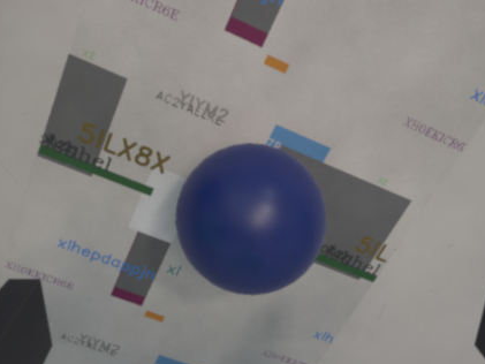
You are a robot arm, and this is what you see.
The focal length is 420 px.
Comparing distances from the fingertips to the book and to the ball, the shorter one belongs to the ball.
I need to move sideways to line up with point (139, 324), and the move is 5.0cm left.
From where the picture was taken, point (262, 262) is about 13.6cm away.
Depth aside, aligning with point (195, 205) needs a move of 1.8cm left and 0.5cm up.
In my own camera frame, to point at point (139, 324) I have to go down.
